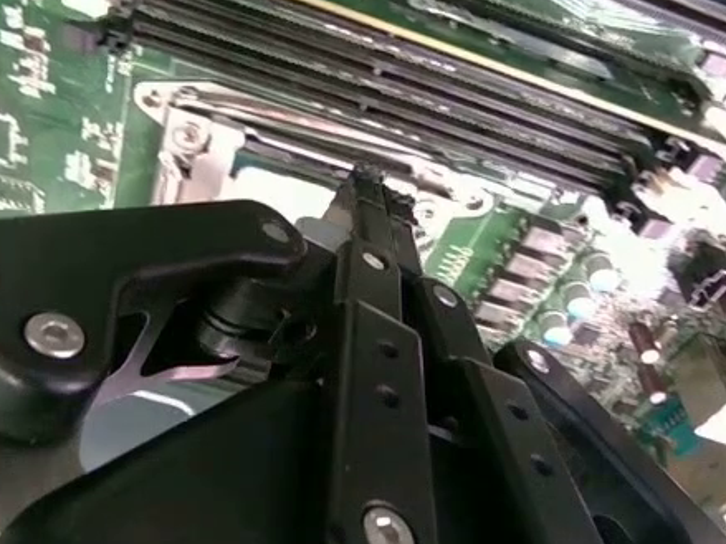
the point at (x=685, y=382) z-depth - 0.221 metres
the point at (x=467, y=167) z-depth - 0.183 metres
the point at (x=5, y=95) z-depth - 0.173 metres
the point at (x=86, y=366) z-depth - 0.069 metres
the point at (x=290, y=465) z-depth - 0.075 metres
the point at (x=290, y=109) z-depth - 0.172 metres
